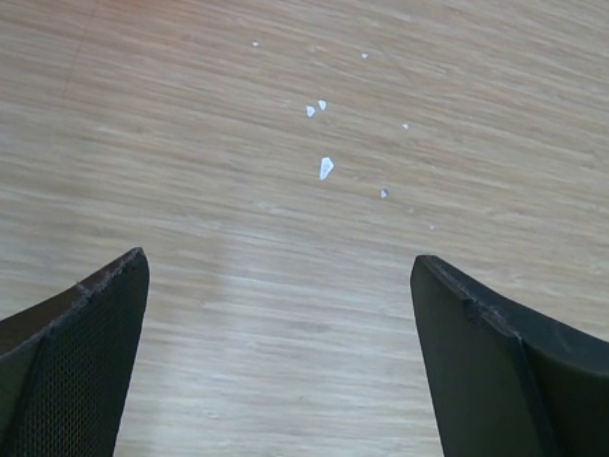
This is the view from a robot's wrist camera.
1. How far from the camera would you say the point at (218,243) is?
351 mm, roughly.
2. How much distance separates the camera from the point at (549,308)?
It's about 422 mm away.
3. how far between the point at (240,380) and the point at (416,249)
I'd say 153 mm.
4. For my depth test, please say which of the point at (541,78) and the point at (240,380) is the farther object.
The point at (541,78).
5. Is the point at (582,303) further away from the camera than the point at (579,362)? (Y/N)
Y
